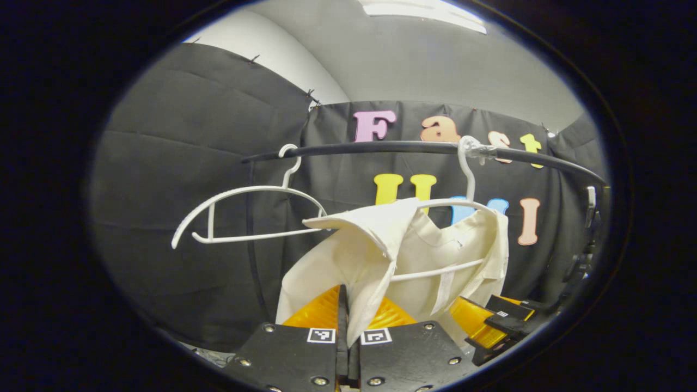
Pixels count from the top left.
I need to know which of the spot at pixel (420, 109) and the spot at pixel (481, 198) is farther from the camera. spot at pixel (420, 109)
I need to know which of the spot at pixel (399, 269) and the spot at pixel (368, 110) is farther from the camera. spot at pixel (368, 110)
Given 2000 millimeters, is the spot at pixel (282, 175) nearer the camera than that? Yes.
